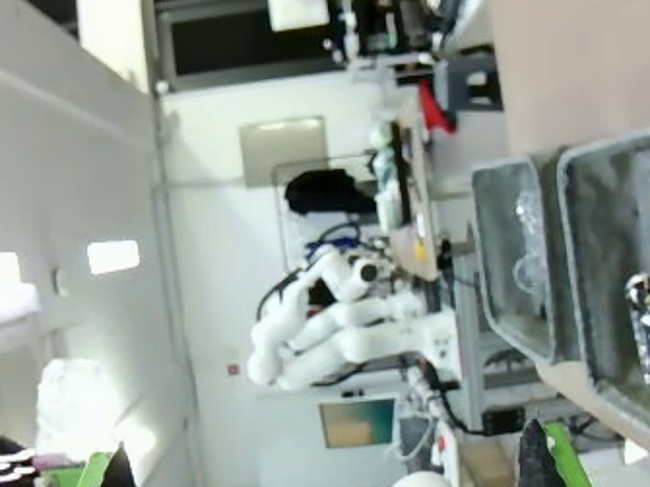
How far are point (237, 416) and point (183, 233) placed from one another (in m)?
1.592

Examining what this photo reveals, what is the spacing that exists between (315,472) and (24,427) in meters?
2.468

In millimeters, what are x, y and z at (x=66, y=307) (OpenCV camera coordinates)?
(-1382, 338, 3638)

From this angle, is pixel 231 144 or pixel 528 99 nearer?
pixel 528 99

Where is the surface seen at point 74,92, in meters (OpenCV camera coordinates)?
(-1.590, -0.976, 4.289)

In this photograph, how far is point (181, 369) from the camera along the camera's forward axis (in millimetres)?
5769

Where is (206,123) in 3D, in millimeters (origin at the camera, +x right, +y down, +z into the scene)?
(-995, -1020, 5907)

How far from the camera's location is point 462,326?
87.00 inches

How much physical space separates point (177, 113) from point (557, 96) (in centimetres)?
538.3

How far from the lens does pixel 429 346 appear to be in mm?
2445

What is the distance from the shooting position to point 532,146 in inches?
37.14

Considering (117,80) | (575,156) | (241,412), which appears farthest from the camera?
(241,412)

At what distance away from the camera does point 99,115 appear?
474.6 cm

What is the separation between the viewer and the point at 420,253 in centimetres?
234.4

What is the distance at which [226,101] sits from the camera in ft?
19.395

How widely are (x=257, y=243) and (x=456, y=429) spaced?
3.764m

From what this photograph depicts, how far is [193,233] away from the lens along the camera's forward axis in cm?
586.7

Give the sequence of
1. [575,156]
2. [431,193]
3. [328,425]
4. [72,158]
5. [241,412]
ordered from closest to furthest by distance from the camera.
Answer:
[575,156], [431,193], [328,425], [72,158], [241,412]

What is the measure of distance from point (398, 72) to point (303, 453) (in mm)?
2962

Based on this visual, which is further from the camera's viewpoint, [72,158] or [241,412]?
[241,412]

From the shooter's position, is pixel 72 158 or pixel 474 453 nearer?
pixel 474 453

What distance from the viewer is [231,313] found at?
19.166 ft

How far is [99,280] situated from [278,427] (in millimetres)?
1663
